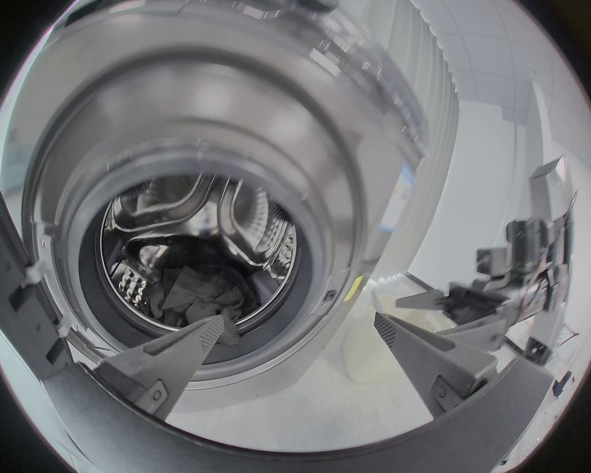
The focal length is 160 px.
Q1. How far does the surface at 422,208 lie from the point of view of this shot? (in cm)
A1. 136.2 cm

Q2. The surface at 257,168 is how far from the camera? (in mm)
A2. 121 mm

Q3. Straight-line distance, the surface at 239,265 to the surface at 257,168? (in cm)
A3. 41.8 cm

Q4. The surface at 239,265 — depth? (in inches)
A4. 19.0 in

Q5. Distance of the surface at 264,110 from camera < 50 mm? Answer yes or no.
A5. no

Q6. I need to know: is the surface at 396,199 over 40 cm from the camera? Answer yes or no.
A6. no

